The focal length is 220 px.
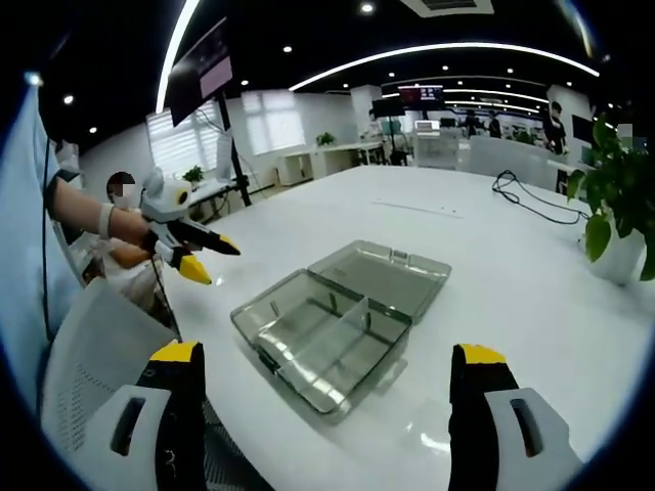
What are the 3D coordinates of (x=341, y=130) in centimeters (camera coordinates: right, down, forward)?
(38.8, -361.2, 579.4)

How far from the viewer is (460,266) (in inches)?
11.83

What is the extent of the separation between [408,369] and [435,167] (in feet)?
6.963

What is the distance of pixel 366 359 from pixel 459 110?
6518 millimetres

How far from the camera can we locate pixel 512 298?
214 millimetres

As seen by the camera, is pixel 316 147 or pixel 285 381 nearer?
pixel 285 381

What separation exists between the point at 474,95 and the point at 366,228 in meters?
6.580

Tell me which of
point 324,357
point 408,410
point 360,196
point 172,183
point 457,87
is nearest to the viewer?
point 408,410

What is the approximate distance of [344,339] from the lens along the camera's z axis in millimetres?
222

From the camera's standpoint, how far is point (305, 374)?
0.618 feet

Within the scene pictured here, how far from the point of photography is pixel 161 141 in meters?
3.209

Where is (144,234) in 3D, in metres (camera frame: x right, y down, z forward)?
(-0.292, -0.025, 0.252)

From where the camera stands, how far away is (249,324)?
240mm

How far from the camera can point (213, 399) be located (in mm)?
169

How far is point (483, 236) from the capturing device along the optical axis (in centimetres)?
36.1

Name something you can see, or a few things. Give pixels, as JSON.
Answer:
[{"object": "box", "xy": [328, 327]}]

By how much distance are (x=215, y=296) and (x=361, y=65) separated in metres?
5.733

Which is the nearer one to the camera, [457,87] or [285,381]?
[285,381]
